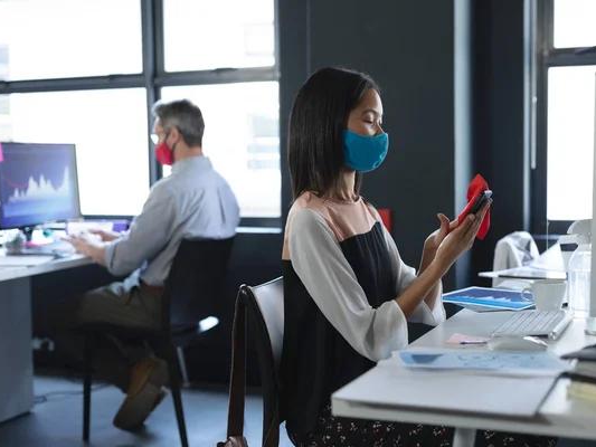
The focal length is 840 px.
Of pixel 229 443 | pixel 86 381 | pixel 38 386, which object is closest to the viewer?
pixel 229 443

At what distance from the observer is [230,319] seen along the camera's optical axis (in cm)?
392

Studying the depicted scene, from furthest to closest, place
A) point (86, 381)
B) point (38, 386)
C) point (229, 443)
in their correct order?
point (38, 386) > point (86, 381) > point (229, 443)

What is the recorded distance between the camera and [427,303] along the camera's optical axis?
191cm

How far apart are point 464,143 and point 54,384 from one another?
222cm

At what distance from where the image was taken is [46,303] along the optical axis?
4345 millimetres

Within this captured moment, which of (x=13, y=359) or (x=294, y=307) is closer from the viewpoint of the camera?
(x=294, y=307)

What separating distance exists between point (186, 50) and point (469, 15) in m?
1.44

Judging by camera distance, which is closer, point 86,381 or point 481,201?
point 481,201

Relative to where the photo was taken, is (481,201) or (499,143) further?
(499,143)

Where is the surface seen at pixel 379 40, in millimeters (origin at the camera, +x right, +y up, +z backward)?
(326, 730, -3331)

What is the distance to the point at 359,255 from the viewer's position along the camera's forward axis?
5.67 ft

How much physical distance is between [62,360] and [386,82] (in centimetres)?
222

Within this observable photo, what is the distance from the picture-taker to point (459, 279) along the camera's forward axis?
3.36m

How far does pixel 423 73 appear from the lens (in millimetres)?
3272

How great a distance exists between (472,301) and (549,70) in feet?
6.97

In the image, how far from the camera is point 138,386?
3270mm

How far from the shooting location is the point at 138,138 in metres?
4.29

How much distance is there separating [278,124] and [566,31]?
1.34 meters

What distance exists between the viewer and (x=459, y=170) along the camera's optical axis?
10.9ft

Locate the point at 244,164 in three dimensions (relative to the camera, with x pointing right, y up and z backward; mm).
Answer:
(-263, 288, -4106)

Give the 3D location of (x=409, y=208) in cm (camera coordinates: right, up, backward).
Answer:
(45, 6, -335)

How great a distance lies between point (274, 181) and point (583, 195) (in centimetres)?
142
